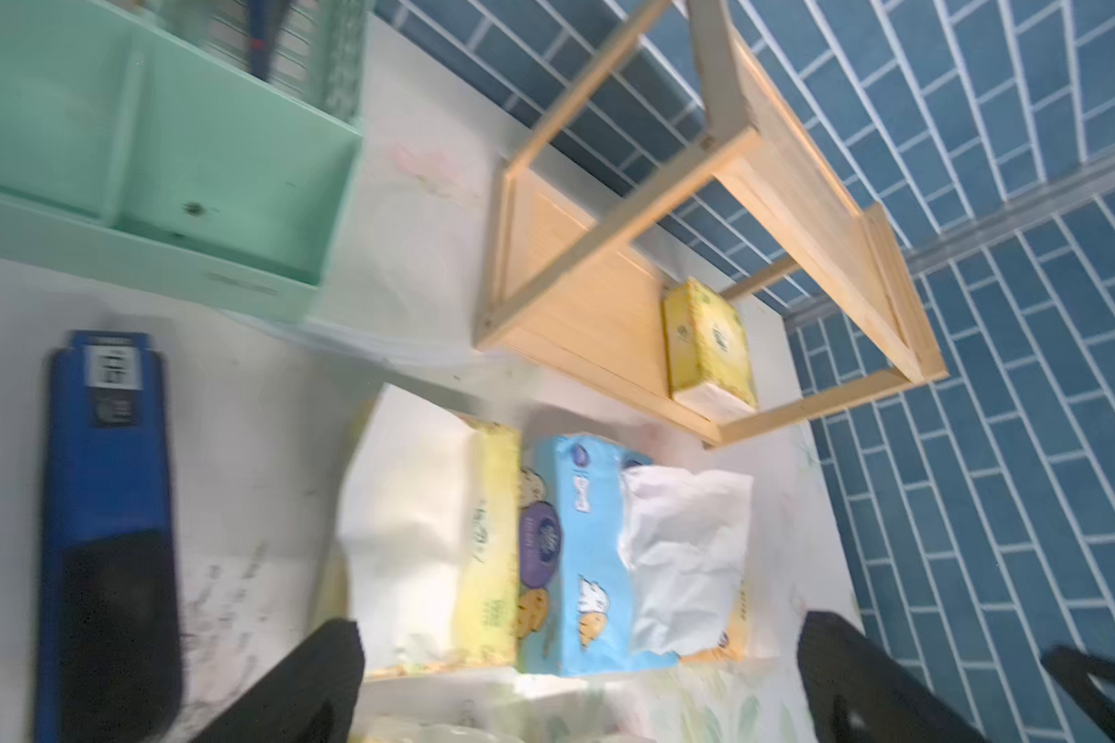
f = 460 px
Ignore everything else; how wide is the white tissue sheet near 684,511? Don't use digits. Nine centimetres.
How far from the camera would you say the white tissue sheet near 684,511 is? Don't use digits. Thirty-three centimetres.
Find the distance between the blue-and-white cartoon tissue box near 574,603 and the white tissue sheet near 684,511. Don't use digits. Ten centimetres.
